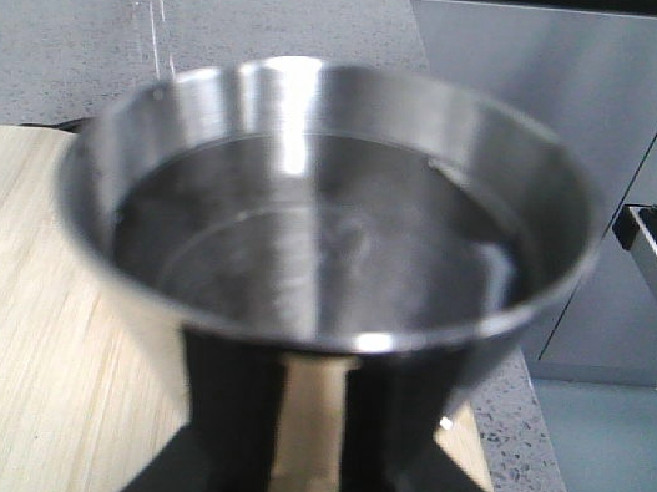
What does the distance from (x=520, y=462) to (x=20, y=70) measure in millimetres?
357

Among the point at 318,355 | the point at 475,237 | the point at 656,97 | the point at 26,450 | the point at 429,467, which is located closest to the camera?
the point at 318,355

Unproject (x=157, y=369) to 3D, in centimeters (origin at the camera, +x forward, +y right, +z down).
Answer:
(7.9, -2.2, 1.6)

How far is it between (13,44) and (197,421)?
1.363 feet

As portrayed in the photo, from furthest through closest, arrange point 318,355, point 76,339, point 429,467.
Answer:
point 76,339, point 429,467, point 318,355

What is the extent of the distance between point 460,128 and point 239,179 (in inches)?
1.54

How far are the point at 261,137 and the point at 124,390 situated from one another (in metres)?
0.123

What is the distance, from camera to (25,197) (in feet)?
0.861

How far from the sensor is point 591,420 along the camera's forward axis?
4.155 feet

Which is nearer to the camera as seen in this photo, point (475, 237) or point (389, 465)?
point (389, 465)

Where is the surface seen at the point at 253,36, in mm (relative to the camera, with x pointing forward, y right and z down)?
(452, -55, -155)

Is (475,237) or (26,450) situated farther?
(26,450)

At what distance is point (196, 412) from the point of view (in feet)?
0.235

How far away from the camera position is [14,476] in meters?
0.173

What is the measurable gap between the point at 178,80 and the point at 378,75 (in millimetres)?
34

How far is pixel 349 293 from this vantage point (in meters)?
0.111

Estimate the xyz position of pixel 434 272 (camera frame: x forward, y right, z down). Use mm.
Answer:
(108, 18, 5)

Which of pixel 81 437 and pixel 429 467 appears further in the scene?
pixel 81 437

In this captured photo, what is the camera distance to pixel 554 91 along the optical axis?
2.556 ft

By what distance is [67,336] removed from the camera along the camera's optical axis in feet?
0.690

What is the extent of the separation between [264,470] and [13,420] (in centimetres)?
14.4

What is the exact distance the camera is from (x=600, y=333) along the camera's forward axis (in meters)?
1.159

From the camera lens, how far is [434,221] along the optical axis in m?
0.109
